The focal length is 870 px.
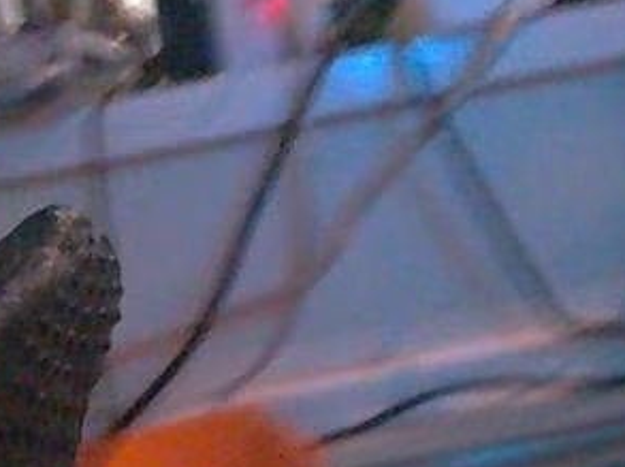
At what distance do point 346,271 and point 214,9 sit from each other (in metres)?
0.192

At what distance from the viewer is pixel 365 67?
49.3cm

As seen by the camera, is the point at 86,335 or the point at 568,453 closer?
the point at 86,335

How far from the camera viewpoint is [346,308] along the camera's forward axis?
0.529 meters

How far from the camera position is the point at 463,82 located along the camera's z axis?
1.625 ft

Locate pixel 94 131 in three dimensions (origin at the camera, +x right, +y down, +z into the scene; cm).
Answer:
(-12.7, -6.0, 50.2)

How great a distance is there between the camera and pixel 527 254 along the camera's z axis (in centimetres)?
52.3

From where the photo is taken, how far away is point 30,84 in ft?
1.506

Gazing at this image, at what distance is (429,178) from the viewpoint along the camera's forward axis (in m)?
0.510

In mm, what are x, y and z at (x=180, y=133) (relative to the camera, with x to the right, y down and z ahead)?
(-77, -59, 502)

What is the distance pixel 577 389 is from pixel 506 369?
0.043m

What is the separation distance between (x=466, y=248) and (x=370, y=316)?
0.235 ft

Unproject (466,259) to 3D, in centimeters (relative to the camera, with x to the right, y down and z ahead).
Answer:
(9.2, 1.5, 52.4)

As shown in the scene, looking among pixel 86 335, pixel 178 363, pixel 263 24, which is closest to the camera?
pixel 86 335

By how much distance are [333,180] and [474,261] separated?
0.100m

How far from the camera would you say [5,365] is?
73mm

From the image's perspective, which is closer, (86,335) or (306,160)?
(86,335)

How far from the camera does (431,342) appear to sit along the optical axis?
0.538 meters

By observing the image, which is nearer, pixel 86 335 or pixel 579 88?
pixel 86 335

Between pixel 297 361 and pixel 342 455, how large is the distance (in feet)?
0.207

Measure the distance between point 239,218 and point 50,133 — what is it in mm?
122

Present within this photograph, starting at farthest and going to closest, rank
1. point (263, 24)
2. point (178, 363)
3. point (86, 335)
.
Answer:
1. point (263, 24)
2. point (178, 363)
3. point (86, 335)

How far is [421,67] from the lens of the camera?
490 mm
